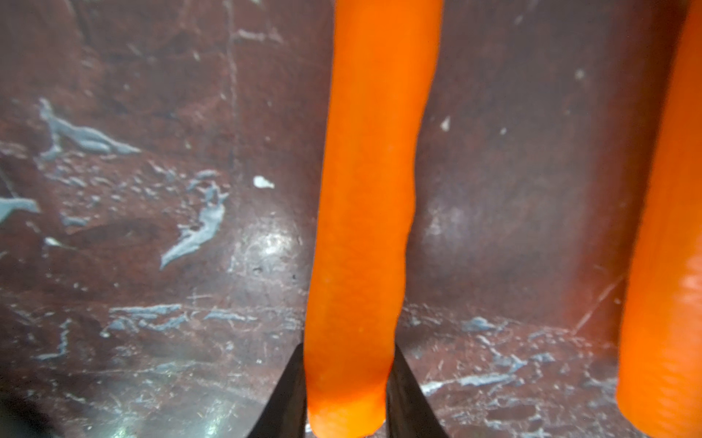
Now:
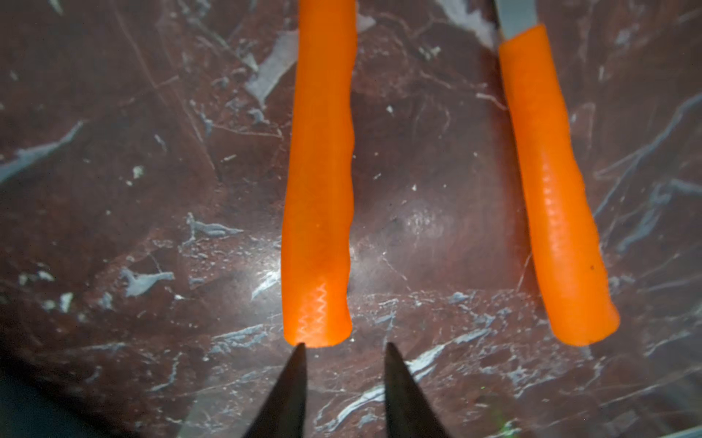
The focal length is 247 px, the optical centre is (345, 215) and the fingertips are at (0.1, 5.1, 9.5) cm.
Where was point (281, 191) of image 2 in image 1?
[201, 85]
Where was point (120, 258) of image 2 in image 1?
out of view
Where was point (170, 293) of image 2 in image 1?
[37, 233]
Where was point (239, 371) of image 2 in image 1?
[152, 358]
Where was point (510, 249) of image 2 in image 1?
[584, 268]
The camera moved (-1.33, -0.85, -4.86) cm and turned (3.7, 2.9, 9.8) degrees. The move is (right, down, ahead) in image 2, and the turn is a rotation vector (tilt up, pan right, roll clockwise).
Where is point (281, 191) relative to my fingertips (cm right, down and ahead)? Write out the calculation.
Same point in image 1: (201, 85)
Lens distortion: small
With the camera's turn undone = (201, 85) rotated by (-3.7, -2.9, -9.8) degrees = (169, 128)
Shift in x = 169 - 281 = -112 px
Pixels from centre = 169 - 345 = -176 px
Depth = (focal length * move right - pixels from centre * move ahead) / shift = (247 * (-1.33) - (-176) * (-4.86)) / (-112) = (-328.51 - 855.36) / (-112) = -1183.87 / (-112) = 10.6 cm
Right of the camera = (x - centre x) * depth / focal length = (281 - 345) * 10.6 / 247 = -2.7 cm
Down from the camera = (y - centre y) * depth / focal length = (191 - 215) * 10.6 / 247 = -1.0 cm
Offset = (right, down, depth) - fingertips = (-2.7, -1.0, 10.6) - (0.1, 5.1, 9.5) = (-2.8, -6.1, 1.1) cm
If I closed now, would that point be between the fingertips? no
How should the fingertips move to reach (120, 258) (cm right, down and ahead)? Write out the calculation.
Same point in image 1: out of view, so can't triangulate
Depth by eye ~ 11.2 cm
Right of the camera ~ -10.3 cm
Down from the camera ~ 1.8 cm
Offset = (right, down, depth) - fingertips = (-10.3, 1.8, 11.2) - (0.1, 5.1, 9.5) = (-10.4, -3.3, 1.7) cm
If I closed now, would that point be between the fingertips? no
